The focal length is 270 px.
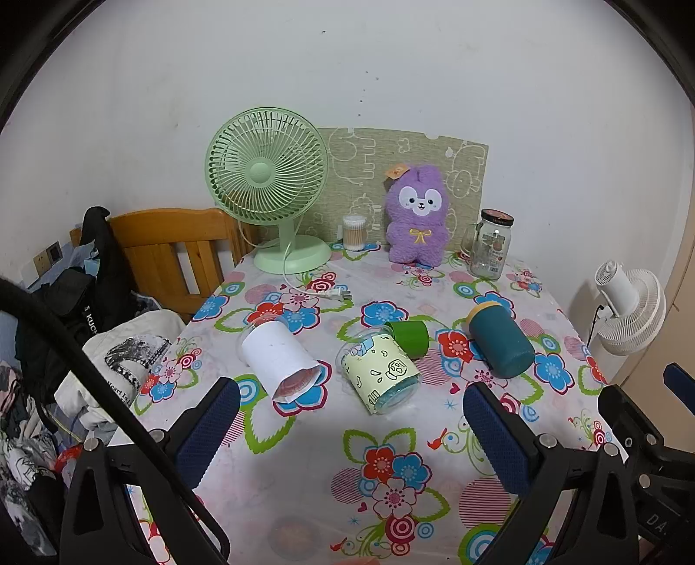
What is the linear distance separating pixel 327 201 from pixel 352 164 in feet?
0.363

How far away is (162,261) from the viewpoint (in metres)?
0.703

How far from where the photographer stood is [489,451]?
81mm

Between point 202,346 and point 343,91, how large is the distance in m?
0.583

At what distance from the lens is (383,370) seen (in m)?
0.254

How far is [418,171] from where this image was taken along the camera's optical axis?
52.8 centimetres

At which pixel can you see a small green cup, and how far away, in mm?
(408, 337), 319 mm

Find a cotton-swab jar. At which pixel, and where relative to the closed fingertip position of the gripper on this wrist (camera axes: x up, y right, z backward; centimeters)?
(354, 233), offset (19.7, 1.1, -47.1)

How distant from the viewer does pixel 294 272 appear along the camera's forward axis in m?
0.533

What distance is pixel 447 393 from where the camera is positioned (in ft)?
0.977

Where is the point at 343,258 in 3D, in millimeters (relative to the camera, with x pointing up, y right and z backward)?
(101, -15, -594)

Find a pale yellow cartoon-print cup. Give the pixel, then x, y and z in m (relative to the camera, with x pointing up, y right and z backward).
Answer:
[380, 374], at (-0.069, 0.030, -0.252)

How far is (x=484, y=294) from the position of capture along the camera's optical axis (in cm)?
47.9

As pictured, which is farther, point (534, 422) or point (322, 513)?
point (534, 422)

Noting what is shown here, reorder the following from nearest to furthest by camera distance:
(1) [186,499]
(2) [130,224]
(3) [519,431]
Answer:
(1) [186,499] → (3) [519,431] → (2) [130,224]

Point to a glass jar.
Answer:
(491, 250)

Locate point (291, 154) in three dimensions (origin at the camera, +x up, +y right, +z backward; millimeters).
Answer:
(237, -93, -372)

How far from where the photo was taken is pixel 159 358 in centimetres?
46.1

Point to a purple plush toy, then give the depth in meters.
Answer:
[419, 217], 0.518 meters

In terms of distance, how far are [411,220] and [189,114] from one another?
25.32 inches

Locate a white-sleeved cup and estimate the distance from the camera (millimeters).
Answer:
(278,354), 269 millimeters

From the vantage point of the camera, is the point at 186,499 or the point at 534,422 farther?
the point at 534,422

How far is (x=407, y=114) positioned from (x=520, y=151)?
29.4 centimetres
